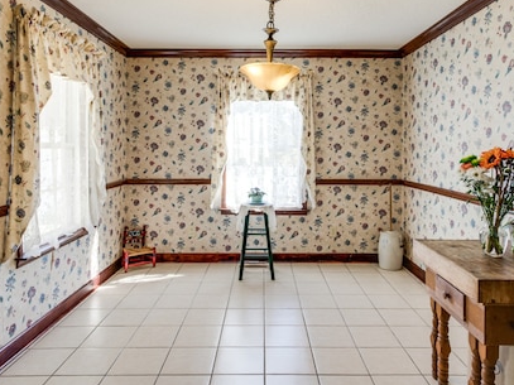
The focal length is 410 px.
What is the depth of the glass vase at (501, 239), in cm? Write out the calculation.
Edge pixels: (478, 235), (510, 235)
True size: about 15.8 cm
Apparent size = 510 - 478 = 32 px
Depth = focal length * true size / apparent size = 410 * 15.8 / 32 = 202.4 cm
